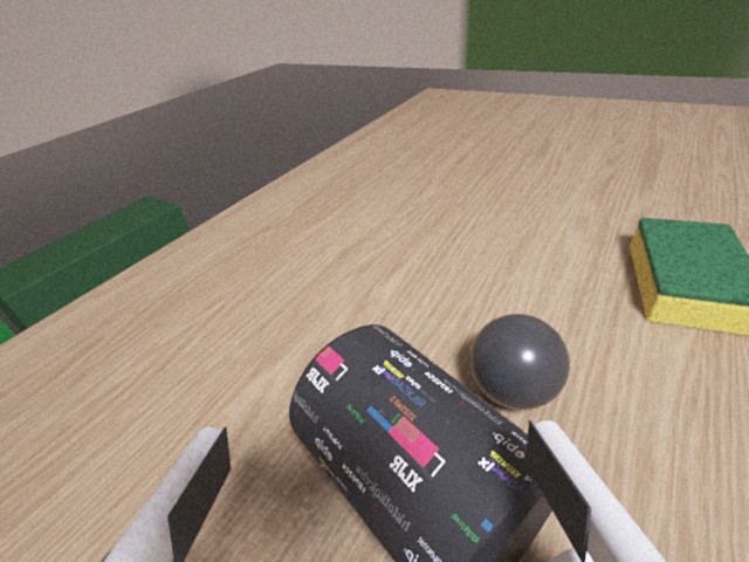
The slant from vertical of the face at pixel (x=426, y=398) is 82°.
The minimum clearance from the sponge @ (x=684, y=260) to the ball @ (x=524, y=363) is 91mm.
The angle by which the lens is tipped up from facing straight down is 52°.
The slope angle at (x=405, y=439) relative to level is 21°.
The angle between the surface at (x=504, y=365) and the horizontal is 52°.
